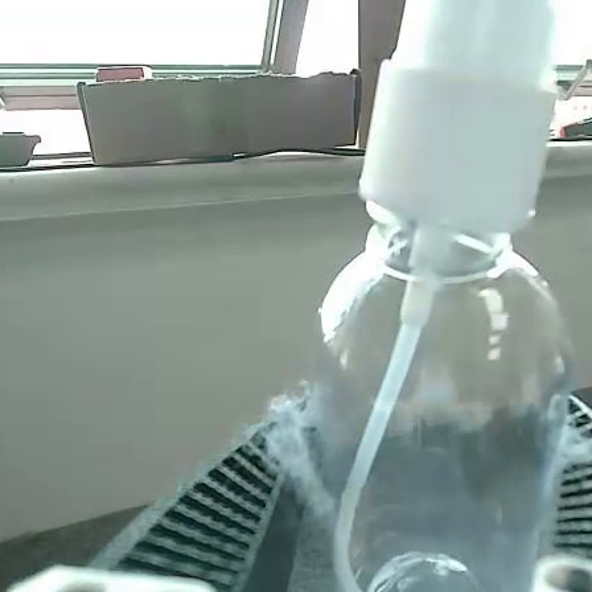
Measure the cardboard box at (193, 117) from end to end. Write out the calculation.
Real size ≈ 17.9 cm
Edges: (86, 125), (357, 107)
Apparent size = √((357 - 86)² + (125 - 107)²) = 272 px
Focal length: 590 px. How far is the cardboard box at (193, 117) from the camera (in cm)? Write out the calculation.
Distance from the camera = focal length · real size / apparent size = 590 · 17.9 / 272 = 38.8 cm
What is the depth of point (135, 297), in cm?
43.9
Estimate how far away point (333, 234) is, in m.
0.48
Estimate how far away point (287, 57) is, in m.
0.81
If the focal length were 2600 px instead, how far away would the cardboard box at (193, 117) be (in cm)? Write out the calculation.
Distance from the camera = focal length · real size / apparent size = 2600 · 17.9 / 272 = 171.1 cm
